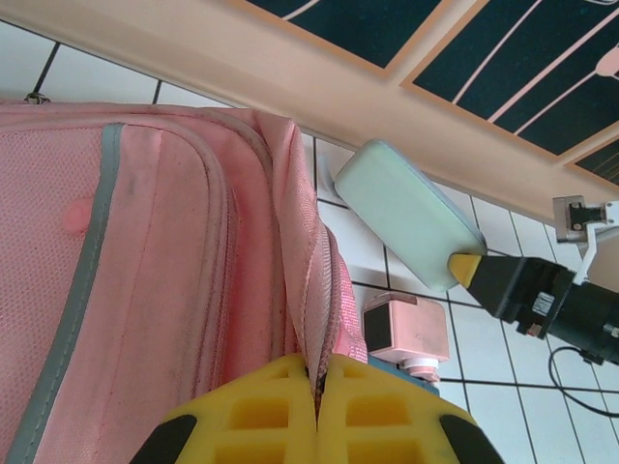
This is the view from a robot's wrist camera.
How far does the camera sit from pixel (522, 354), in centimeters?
53.3
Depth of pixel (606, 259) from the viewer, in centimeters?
77.3
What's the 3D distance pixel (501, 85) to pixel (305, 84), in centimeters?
24.9
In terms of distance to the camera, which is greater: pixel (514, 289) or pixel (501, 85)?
pixel (501, 85)
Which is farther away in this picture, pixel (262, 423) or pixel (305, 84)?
pixel (305, 84)
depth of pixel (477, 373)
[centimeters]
47.5
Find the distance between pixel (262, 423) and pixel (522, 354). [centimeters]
57.2
